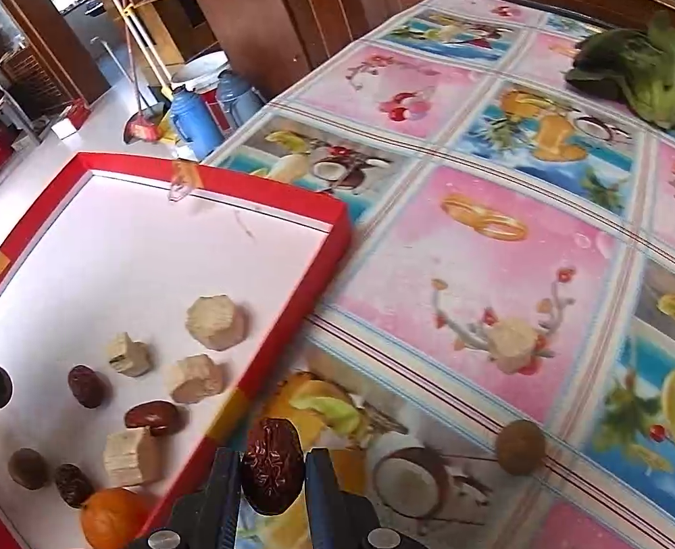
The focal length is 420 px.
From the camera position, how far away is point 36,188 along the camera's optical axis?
87.81 inches

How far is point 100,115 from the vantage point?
8.628 feet

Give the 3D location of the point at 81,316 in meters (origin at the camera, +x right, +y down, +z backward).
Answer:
(-0.166, 0.022, -0.234)

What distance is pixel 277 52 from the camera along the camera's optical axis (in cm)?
139.7

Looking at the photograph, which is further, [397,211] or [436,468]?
[397,211]

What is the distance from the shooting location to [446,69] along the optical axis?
1.145ft

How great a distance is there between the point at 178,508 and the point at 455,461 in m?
0.120

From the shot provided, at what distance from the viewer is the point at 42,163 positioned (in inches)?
96.69

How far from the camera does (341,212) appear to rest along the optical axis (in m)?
0.214

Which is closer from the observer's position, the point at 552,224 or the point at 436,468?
the point at 436,468

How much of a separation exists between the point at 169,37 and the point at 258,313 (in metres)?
2.011

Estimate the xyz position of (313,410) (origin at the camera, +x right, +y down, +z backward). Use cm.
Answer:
(-1.0, 6.2, -18.4)

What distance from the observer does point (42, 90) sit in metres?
2.888

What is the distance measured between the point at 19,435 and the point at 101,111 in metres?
3.259

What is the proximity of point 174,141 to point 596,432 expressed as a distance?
2135 millimetres

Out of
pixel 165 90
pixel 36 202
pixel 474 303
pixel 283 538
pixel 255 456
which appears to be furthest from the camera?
pixel 165 90

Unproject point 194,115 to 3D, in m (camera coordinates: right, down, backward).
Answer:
(-0.546, -0.665, -1.536)

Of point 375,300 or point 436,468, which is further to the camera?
point 375,300

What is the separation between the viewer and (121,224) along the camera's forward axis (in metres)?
0.277

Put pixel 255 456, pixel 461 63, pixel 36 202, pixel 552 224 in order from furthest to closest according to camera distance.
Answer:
pixel 461 63
pixel 36 202
pixel 552 224
pixel 255 456

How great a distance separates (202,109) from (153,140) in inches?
24.39

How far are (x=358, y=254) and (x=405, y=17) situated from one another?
37.0 cm

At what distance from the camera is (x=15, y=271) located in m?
0.275
